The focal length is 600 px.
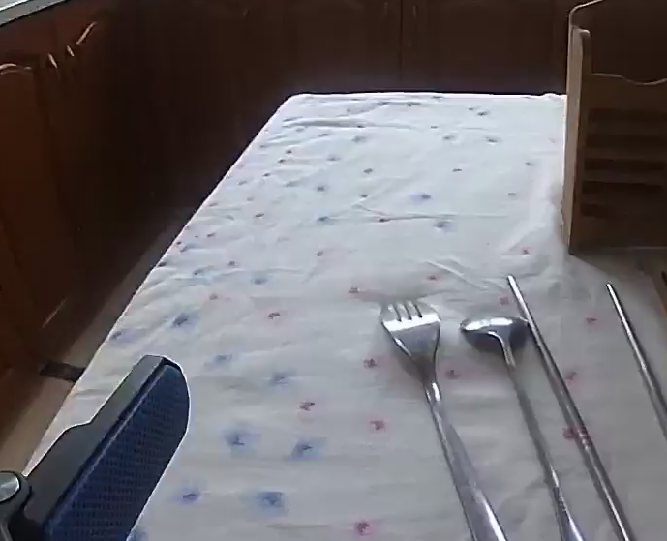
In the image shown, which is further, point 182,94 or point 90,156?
point 182,94

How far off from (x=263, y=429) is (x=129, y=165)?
1367 millimetres

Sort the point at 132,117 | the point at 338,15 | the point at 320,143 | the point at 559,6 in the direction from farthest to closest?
the point at 132,117 > the point at 338,15 > the point at 559,6 > the point at 320,143

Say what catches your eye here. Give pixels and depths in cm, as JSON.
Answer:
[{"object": "fork", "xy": [448, 435], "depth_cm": 29.8}]

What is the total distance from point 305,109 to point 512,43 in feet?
2.728

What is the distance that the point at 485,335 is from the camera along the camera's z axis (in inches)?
13.80

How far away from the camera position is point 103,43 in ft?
4.317

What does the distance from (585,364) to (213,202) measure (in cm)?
33.7

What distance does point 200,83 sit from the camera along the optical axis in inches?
60.21

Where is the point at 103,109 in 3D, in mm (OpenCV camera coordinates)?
(-578, -371, 1364)

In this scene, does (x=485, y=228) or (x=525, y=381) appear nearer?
(x=525, y=381)

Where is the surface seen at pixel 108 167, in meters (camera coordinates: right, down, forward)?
(-0.576, -0.241, 1.436)

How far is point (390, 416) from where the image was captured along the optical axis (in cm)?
31.5

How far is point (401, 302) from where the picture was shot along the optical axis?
38.9cm

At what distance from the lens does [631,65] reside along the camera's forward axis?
354mm

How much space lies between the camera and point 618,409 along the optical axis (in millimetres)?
292

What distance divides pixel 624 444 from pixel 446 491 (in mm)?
95

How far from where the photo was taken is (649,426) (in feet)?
0.915
